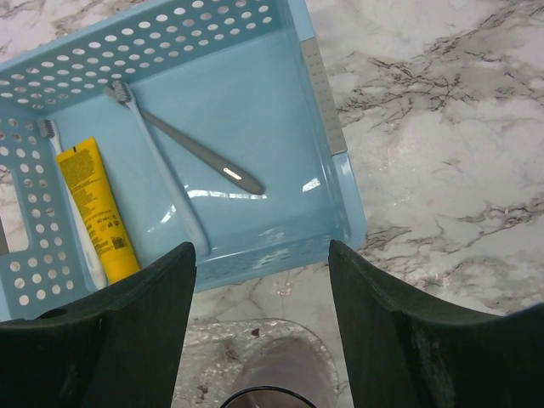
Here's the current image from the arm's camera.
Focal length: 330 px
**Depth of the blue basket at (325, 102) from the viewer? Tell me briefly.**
It's about 21.6 centimetres away.

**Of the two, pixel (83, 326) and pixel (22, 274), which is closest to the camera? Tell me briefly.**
Pretty sure it's pixel (83, 326).

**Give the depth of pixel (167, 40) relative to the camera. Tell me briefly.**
Its depth is about 27.9 centimetres.

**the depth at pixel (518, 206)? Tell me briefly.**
I'd estimate 27.7 centimetres.

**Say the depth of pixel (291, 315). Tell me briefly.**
Pixel (291, 315) sits about 31.0 centimetres away.

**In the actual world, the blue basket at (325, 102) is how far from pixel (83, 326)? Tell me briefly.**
Straight line: 19.1 centimetres.

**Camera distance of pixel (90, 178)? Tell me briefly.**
The camera is 32.2 centimetres from pixel (90, 178).

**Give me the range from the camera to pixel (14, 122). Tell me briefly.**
Close to 31.0 centimetres.

